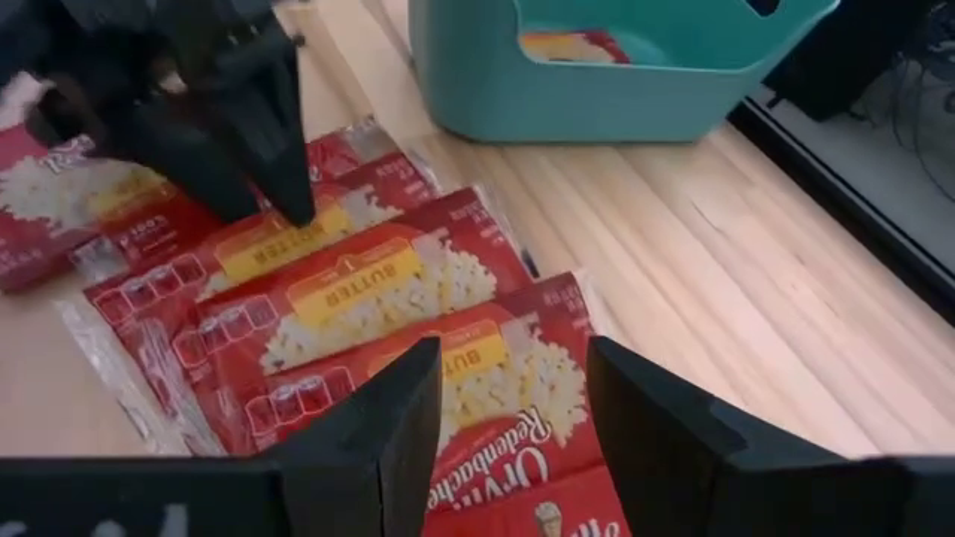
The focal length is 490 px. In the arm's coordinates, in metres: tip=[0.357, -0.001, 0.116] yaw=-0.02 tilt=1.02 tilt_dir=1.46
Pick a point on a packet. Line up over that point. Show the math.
Packet: pixel (569, 507)
Spot straight below the gripper: (460, 477)
Offset right in the picture ≈ 0.043 m
Offset up in the picture ≈ -0.011 m
Picture right, in the arm's axes = (cos(yaw), sin(yaw)) = (cos(-0.02), sin(-0.02)) = (1.000, -0.020)
Picture up, in the arm's axes = (-sin(yaw), cos(yaw)) = (0.020, 1.000)
Move = offset right · picture right + offset up · picture up = 0.043 · (1.000, -0.020) + (-0.011) · (0.020, 1.000) = (0.043, -0.012) m
Target = tip + move = (0.357, -0.001) + (0.043, -0.012) = (0.400, -0.013) m
Distance to move = √(0.043² + (-0.012)²) = 0.045 m
Already lined up (within 0.02 m)? 0.045 ≥ 0.02, so no
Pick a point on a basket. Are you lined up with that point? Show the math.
Basket: pixel (705, 46)
Spot straight below the gripper: (460, 477)
Offset right in the picture ≈ 0.197 m
Offset up in the picture ≈ 0.345 m
Picture right, in the arm's axes = (cos(yaw), sin(yaw)) = (cos(-0.02), sin(-0.02)) = (1.000, -0.020)
Picture up, in the arm's axes = (-sin(yaw), cos(yaw)) = (0.020, 1.000)
Move = offset right · picture right + offset up · picture up = 0.197 · (1.000, -0.020) + 0.345 · (0.020, 1.000) = (0.204, 0.341) m
Target = tip + move = (0.357, -0.001) + (0.204, 0.341) = (0.561, 0.340) m
Distance to move = √(0.204² + 0.341²) = 0.397 m
Lined up (within 0.02 m)? 0.397 ≥ 0.02, so no
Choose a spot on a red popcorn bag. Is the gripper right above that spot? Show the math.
Red popcorn bag: pixel (124, 325)
Spot straight below the gripper: (460, 477)
Offset right in the picture ≈ -0.141 m
Offset up in the picture ≈ 0.048 m
Picture right, in the arm's axes = (cos(yaw), sin(yaw)) = (cos(-0.02), sin(-0.02)) = (1.000, -0.020)
Picture up, in the arm's axes = (-sin(yaw), cos(yaw)) = (0.020, 1.000)
Move = offset right · picture right + offset up · picture up = -0.141 · (1.000, -0.020) + 0.048 · (0.020, 1.000) = (-0.140, 0.051) m
Target = tip + move = (0.357, -0.001) + (-0.140, 0.051) = (0.217, 0.050) m
Distance to move = √((-0.140)² + 0.051²) = 0.149 m
Lined up (within 0.02 m)? 0.149 ≥ 0.02, so no
